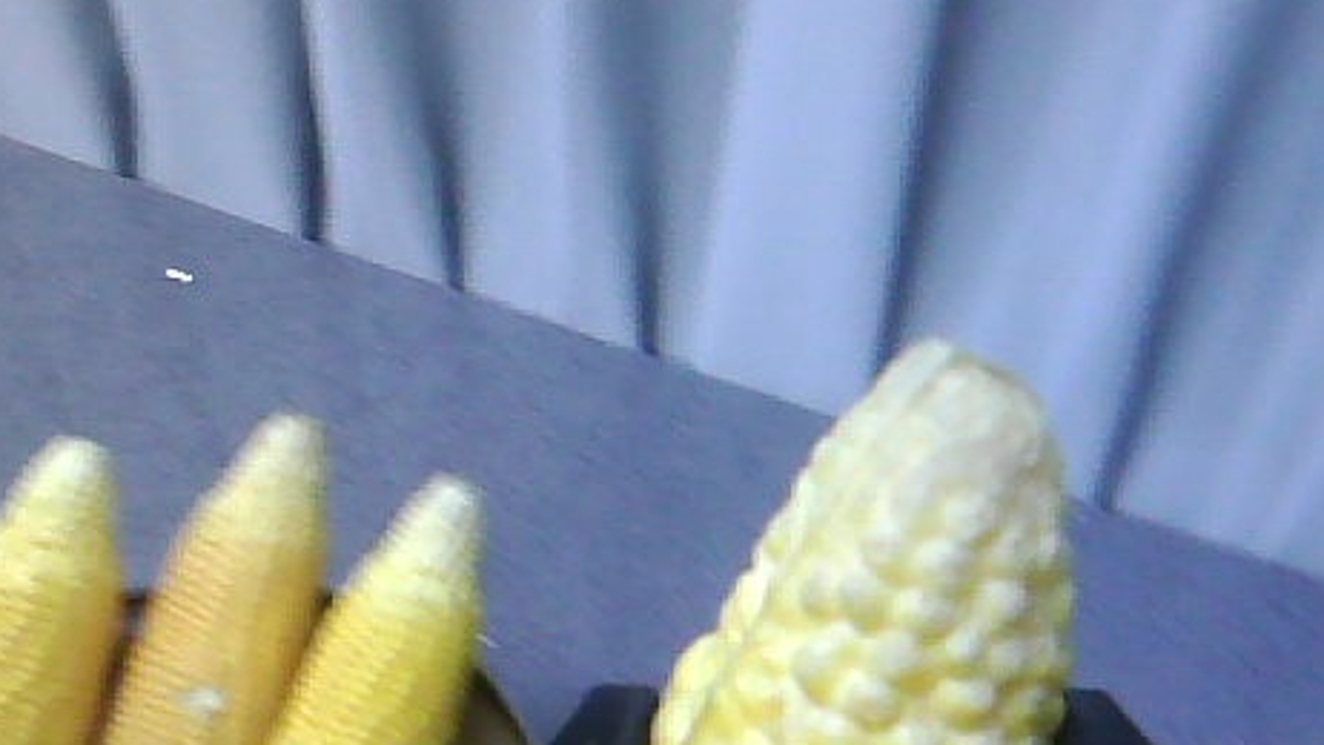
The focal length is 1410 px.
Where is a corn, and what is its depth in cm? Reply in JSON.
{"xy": [233, 611], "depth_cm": 40.0}
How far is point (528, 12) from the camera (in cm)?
66.3
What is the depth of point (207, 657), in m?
0.40
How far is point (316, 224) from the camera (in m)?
0.80
